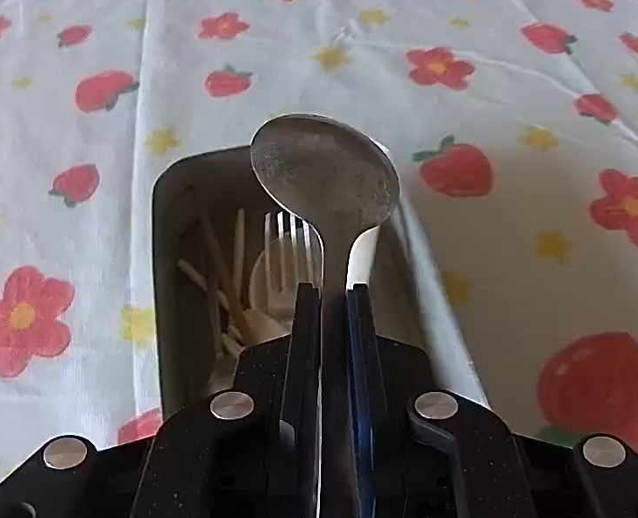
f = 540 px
Q: is the surface at (379,207) further away than 3 inches from cam
Format: JSON
A: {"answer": true}
Q: Say which is more distant from the camera: the surface at (566,241) or the surface at (254,475). Format: JSON
A: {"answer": "surface at (566,241)"}
Q: What's the camera depth reading for the surface at (131,82), in inches? Format: JSON
A: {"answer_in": 15.1}
Q: If you measured from the camera, would the surface at (528,431) or the surface at (527,287) be closer? Format: JSON
A: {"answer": "surface at (528,431)"}
Q: Find the depth of the surface at (191,30). I need it in inches. Format: JSON
A: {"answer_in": 16.6}
